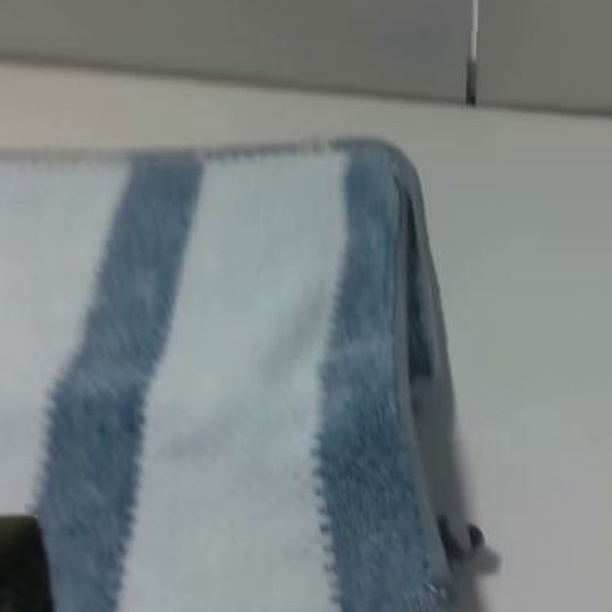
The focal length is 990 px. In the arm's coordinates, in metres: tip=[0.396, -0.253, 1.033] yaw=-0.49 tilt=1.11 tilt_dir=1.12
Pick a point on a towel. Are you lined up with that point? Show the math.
Towel: at (192, 403)
Going straight down, the gripper lands: below the picture
Gap right in the picture ≈ -0.112 m
Gap up in the picture ≈ 0.221 m
Picture right, in the arm's axes = (cos(yaw), sin(yaw)) = (cos(-0.49), sin(-0.49)) = (0.882, -0.471)
Picture up, in the arm's axes = (-sin(yaw), cos(yaw)) = (0.471, 0.882)
Move = gap right × picture right + gap up × picture up = -0.112 × (0.882, -0.471) + 0.221 × (0.471, 0.882) = (0.005, 0.248) m
Target = tip + move = (0.396, -0.253) + (0.005, 0.248) = (0.401, -0.005) m
Distance to move = √(0.005² + 0.248²) = 0.248 m
Lined up (within 0.02 m)? 0.248 ≥ 0.02, so no
